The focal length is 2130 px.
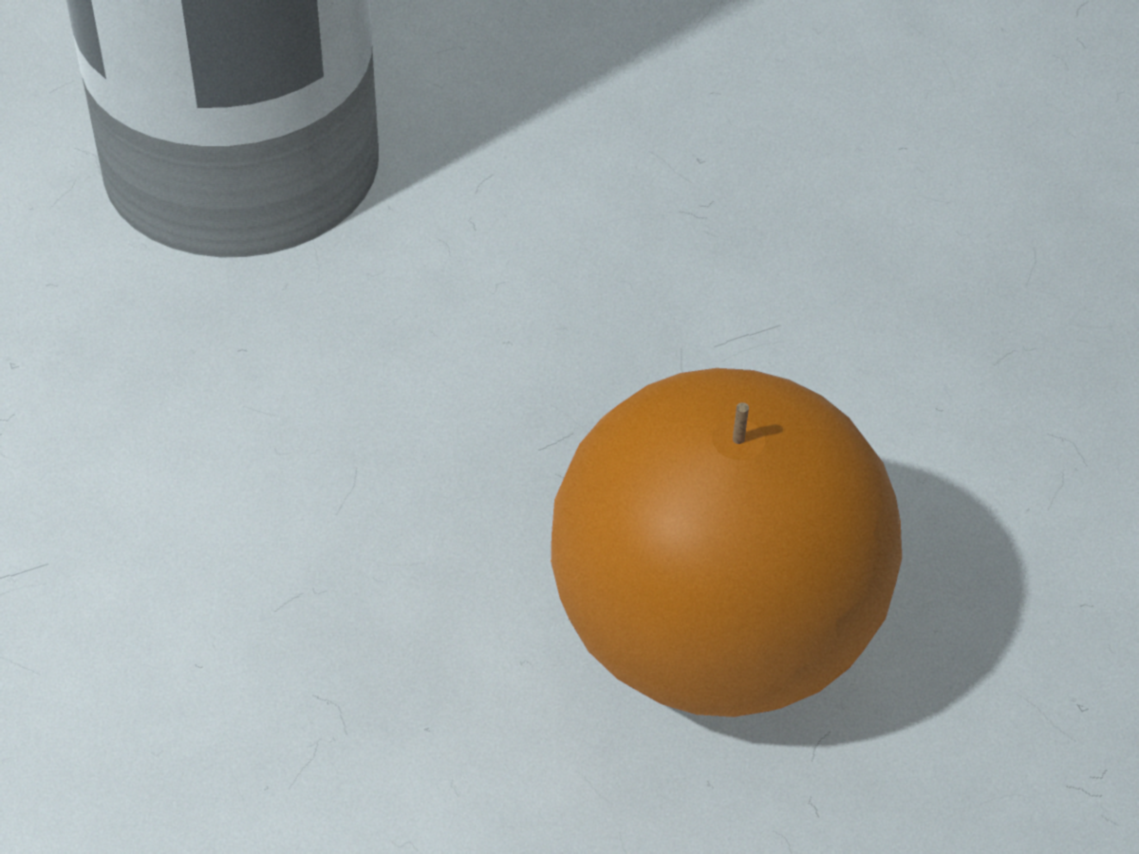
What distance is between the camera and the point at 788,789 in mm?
466

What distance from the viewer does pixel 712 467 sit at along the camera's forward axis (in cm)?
43.4

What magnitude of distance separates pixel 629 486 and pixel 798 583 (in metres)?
0.04

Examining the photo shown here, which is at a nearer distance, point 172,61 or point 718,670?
point 718,670

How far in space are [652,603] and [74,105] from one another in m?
0.26

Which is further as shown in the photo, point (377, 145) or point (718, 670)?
point (377, 145)

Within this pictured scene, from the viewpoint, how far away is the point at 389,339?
0.55 m

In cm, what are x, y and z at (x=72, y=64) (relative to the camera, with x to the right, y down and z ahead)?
(-14.3, -10.4, 61.2)

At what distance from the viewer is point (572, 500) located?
44.9 centimetres

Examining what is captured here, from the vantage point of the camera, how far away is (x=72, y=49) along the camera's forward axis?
61.6 centimetres

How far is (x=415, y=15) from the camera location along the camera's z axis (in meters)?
0.63

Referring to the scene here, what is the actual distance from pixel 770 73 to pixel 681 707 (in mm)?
233

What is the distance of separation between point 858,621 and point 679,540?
0.04 m

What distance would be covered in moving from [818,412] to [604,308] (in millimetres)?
118

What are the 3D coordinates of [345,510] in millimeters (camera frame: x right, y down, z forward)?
(-54, 20, 512)

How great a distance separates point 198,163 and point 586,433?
120 millimetres

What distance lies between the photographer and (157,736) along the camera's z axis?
47.1cm

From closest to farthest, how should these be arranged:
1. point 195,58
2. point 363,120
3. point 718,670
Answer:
point 718,670
point 195,58
point 363,120

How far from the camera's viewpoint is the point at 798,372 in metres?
0.54

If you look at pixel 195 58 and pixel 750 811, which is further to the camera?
pixel 195 58

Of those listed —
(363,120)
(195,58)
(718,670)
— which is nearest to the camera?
(718,670)

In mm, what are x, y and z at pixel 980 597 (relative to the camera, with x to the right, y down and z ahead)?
(97, 40, 500)

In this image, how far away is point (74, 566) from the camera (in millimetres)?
500
